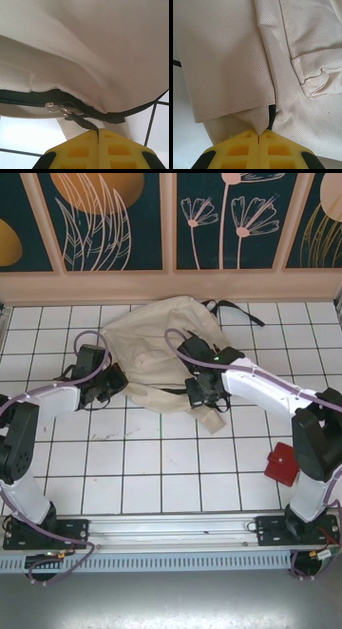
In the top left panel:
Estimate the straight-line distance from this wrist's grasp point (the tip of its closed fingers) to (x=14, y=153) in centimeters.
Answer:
15.5

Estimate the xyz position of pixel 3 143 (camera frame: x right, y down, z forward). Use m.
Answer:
(-0.107, 0.078, 0.191)

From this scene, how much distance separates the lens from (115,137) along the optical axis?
2.98 inches

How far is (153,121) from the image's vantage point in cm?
18.0

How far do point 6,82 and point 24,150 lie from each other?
0.139 metres

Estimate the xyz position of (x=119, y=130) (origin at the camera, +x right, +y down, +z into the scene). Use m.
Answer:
(0.047, 0.061, 0.183)

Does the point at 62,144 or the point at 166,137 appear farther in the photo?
the point at 166,137

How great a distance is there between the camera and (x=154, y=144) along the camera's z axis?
0.184 m

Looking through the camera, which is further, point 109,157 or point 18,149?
point 18,149

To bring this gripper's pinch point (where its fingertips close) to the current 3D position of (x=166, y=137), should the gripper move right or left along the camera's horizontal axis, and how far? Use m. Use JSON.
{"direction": "right", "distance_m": 0.104}

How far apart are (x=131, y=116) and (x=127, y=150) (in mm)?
122

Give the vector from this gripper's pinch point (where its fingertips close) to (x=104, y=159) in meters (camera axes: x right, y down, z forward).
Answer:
(-0.001, -0.004, -0.035)

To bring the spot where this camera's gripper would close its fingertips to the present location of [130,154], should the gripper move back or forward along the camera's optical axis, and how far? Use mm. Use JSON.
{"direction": "back", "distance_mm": 31}

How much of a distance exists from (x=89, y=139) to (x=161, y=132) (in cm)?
15.2

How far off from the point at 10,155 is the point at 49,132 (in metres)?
0.062

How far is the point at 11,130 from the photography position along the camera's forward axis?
0.188 metres

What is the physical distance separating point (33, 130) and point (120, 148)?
149mm

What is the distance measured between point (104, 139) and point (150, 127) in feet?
0.450

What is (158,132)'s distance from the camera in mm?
182

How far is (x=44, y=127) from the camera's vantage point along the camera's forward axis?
0.612 feet

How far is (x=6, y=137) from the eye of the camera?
190mm

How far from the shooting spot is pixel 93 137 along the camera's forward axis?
0.252ft

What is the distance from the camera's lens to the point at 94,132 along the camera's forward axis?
0.276 ft

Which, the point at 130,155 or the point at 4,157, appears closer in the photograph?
the point at 130,155

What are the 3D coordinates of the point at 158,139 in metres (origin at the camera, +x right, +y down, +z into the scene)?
(0.102, 0.076, 0.183)
